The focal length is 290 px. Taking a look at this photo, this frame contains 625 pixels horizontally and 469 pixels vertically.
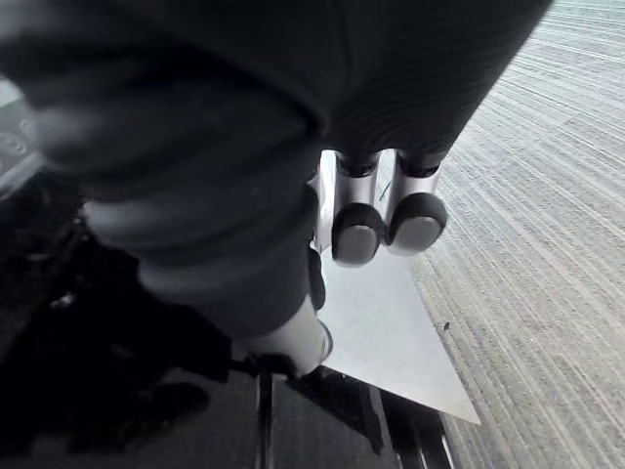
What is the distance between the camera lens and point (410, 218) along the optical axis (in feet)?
0.401

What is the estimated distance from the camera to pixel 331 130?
0.080 m

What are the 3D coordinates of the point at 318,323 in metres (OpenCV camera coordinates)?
(0.006, 0.029, 0.111)

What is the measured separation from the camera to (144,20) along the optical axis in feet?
0.133

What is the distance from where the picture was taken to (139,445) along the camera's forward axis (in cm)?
13.4

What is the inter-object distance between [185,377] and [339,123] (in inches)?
6.16

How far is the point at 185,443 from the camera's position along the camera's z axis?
14.7cm

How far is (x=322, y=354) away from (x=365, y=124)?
3.25 inches

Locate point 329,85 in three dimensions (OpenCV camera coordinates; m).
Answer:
(0.005, -0.031, 0.057)

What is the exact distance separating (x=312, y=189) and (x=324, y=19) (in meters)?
0.035

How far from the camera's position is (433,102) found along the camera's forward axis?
6.9 cm

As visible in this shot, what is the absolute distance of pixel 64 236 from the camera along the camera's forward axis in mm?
161

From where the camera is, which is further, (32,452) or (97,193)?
(32,452)

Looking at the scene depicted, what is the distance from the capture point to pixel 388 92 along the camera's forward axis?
67mm

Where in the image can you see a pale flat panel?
(385,331)

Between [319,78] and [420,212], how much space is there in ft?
0.265

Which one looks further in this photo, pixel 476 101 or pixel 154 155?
pixel 476 101
